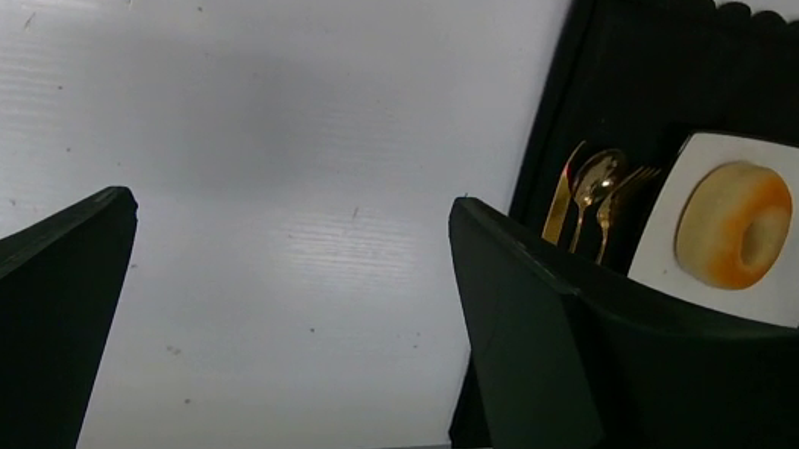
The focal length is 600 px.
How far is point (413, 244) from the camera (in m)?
0.40
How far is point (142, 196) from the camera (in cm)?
33.8
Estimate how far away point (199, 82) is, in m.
0.33
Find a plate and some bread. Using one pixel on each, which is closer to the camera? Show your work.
Plate: at (770, 302), depth ≈ 49.9 cm
Bread: at (732, 229), depth ≈ 41.9 cm
Depths: 41.9 < 49.9
Closer to the camera: bread
